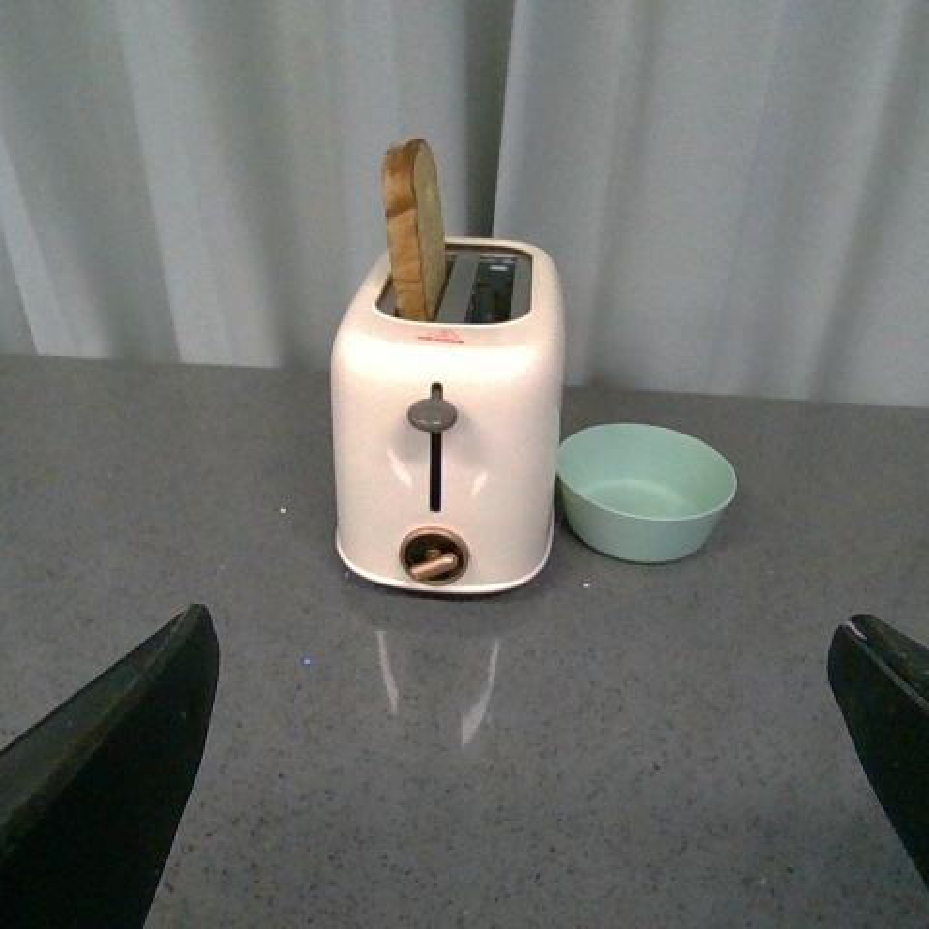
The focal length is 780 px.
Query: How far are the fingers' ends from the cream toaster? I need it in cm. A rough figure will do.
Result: 28 centimetres
